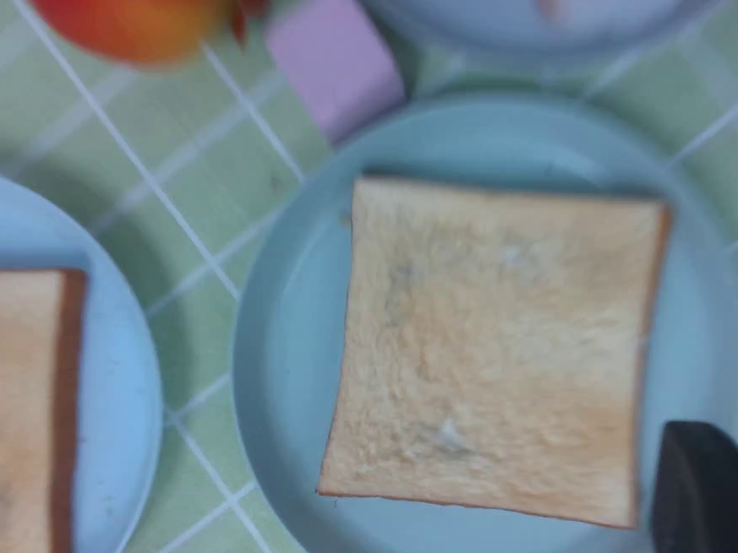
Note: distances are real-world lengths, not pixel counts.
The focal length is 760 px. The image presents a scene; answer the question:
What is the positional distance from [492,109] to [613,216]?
61 mm

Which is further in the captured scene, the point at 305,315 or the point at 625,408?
the point at 305,315

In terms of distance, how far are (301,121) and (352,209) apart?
0.052 metres

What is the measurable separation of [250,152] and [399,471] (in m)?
0.140

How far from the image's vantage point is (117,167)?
328 mm

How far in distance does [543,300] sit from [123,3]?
0.561ft

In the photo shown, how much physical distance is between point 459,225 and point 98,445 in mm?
168

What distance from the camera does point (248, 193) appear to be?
0.311m

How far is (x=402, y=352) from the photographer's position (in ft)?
0.864

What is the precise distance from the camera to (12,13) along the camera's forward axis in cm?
33.5

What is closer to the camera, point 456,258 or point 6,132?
point 456,258

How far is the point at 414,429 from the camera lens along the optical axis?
263 mm

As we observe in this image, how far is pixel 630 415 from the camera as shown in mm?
252

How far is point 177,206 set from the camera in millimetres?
321

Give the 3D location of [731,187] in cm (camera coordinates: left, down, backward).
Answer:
(-14.5, -3.6, -29.7)

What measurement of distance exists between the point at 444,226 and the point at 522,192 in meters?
0.047

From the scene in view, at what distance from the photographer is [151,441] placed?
0.990ft

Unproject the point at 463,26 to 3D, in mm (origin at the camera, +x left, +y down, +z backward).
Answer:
(-37, -98, -298)

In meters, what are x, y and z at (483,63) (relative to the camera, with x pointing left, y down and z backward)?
(-0.047, -0.087, -0.312)

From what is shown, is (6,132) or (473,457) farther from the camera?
(6,132)

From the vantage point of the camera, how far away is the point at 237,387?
0.295 metres
